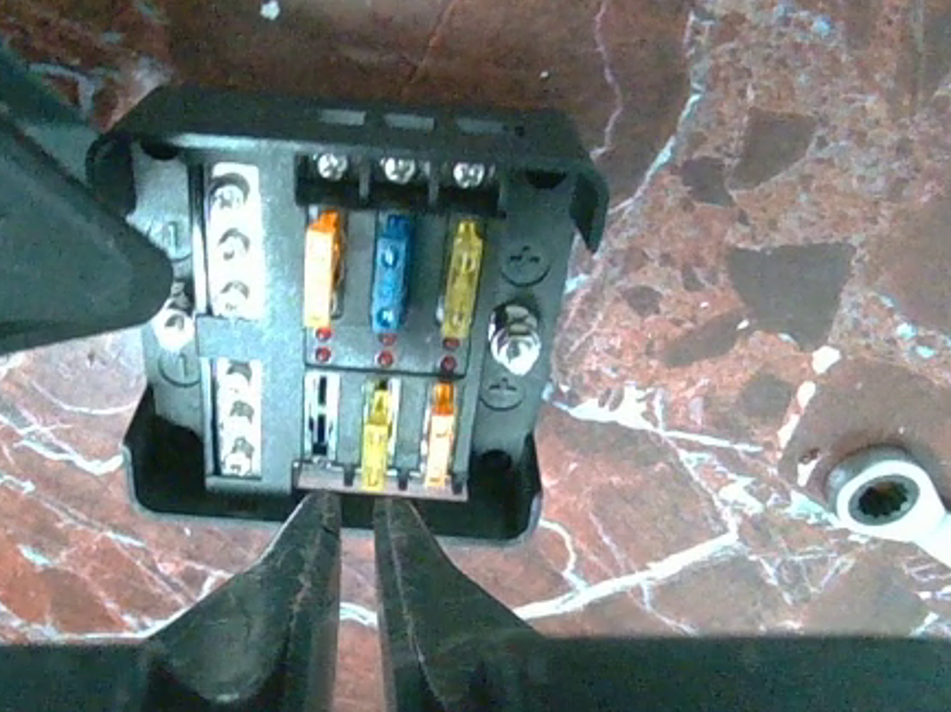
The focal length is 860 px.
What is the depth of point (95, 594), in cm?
24.8
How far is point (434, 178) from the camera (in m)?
0.151
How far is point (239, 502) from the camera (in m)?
0.188
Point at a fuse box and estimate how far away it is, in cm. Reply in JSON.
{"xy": [349, 338], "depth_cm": 16.7}
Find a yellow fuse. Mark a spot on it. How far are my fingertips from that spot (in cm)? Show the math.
Where the fingertips would meet: pixel (330, 510), depth ~ 14.9 cm
Yellow fuse: pixel (461, 288), depth ~ 15.2 cm
Forward = object depth - fingertip depth = 15.2 - 14.9 = 0.3 cm
Right of the fingertips ~ 2.3 cm
Down from the fingertips ~ -3.9 cm
Total distance = sqrt(forward**2 + right**2 + down**2) = sqrt(0.3**2 + 2.3**2 + (-3.9)**2) = 4.5 cm
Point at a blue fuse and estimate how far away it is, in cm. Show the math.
Position in the image: (393, 233)
Edges: (386, 330), (395, 216)
Span in the image = sqrt((395 - 386)**2 + (330 - 216)**2) = 114 px
Physical span ~ 2.0 cm
Depth = focal length * physical span / span in the image = 860 * 2.0 / 114 = 15.1 cm
